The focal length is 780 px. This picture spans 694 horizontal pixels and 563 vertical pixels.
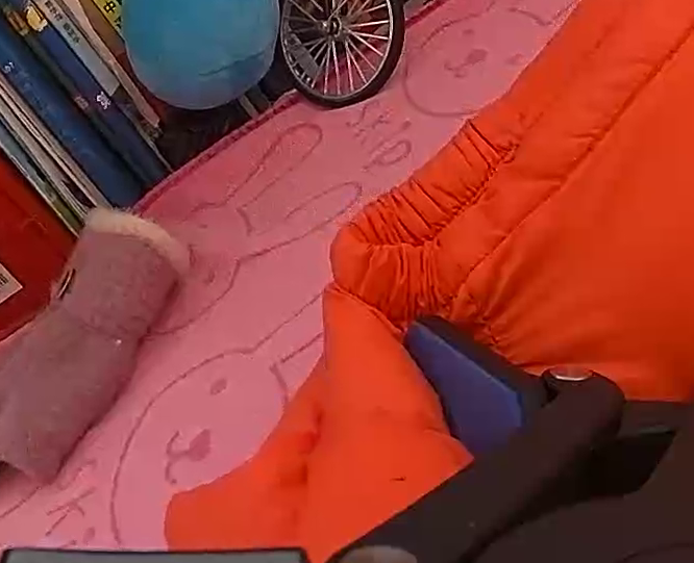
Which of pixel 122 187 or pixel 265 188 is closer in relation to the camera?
pixel 265 188

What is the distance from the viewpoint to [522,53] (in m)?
0.266

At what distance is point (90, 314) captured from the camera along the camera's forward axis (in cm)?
24.8

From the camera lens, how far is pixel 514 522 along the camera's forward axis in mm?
77

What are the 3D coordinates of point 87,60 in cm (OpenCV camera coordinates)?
(-11.1, -9.5, 31.1)

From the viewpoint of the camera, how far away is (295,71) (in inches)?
12.90

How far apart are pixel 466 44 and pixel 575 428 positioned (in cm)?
22.7

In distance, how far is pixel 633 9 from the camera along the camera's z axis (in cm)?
13.7

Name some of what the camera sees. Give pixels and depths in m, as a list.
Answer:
- blue plush toy (200, 9): 0.280 m
- mauve fuzzy glove (44, 384): 0.238 m
- pink rabbit-print cloth (263, 311): 0.242 m

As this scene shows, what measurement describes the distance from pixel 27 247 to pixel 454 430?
0.257 metres

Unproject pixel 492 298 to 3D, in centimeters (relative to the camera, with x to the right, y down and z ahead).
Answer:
(2.7, 0.4, 14.4)

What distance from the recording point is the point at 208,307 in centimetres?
25.9

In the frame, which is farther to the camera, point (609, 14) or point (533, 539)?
point (609, 14)

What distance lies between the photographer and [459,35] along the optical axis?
299 mm

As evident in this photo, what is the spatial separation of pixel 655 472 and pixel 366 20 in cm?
25.6

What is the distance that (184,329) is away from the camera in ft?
0.846

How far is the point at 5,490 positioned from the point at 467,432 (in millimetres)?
180

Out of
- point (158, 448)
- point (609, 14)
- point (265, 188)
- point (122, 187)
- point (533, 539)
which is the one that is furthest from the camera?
point (122, 187)
